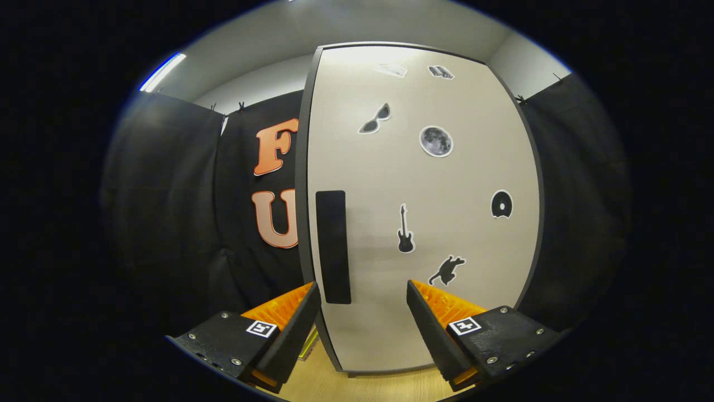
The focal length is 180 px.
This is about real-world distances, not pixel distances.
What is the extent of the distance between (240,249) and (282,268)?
0.301m

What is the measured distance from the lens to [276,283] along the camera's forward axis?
33.75 inches

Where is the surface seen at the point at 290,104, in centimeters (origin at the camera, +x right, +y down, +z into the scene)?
(-40.4, -66.3, 80.4)

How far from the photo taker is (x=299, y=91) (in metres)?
0.802

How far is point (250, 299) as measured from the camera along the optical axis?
85.5cm

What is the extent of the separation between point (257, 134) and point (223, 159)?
0.964ft

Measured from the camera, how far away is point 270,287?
0.866 metres

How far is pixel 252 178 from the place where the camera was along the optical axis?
2.760ft

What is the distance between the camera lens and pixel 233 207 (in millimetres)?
859

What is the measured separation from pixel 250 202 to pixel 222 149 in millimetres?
492

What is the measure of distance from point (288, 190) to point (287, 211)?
11.5 cm

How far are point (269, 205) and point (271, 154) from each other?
30.0 centimetres

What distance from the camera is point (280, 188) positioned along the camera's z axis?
2.674 feet

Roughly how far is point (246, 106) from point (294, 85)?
14.27 inches

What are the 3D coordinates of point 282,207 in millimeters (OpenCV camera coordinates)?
(-384, -3, 817)

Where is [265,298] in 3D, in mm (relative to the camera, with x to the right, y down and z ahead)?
(-590, 628, 870)

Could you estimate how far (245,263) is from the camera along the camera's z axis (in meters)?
0.866

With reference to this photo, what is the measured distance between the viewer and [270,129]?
81.9 centimetres
